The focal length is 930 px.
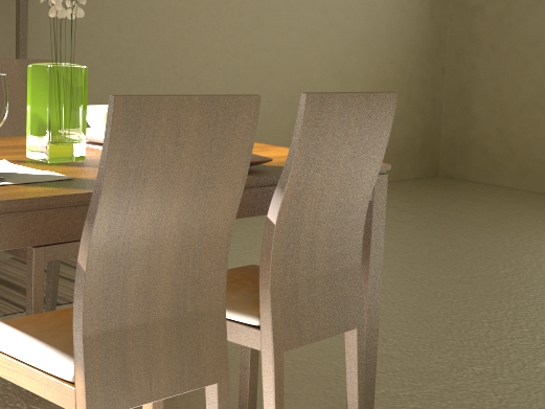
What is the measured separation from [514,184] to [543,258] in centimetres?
265

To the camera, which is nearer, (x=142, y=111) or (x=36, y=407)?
(x=142, y=111)

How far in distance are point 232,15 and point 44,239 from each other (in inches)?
180

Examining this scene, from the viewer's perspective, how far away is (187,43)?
6087 millimetres

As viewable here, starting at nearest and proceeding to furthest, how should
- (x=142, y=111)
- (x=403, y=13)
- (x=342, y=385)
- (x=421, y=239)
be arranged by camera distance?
1. (x=142, y=111)
2. (x=342, y=385)
3. (x=421, y=239)
4. (x=403, y=13)

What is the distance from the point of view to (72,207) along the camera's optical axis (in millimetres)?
1987

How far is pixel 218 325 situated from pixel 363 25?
553cm

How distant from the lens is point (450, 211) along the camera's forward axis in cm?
650

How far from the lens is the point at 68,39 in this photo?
5487mm

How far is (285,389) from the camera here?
3082 millimetres

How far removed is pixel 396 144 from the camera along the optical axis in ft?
25.5

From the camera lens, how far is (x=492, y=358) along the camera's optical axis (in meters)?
3.45

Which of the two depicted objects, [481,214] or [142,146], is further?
[481,214]

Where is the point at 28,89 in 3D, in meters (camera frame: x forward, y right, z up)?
(2.43, -0.63, 0.30)

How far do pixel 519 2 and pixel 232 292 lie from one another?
19.1 feet

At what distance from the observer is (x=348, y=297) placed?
7.99ft

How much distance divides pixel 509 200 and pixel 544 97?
0.96 m

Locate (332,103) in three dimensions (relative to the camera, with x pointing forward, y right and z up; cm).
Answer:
(215, 14, 24)

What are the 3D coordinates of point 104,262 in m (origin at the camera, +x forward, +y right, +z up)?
(1.81, -0.32, -0.11)

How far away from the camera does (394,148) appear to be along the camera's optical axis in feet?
25.4

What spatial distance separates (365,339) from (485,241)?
2987 mm

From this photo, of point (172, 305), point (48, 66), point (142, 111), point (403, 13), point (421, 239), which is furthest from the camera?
point (403, 13)

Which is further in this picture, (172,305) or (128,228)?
(172,305)
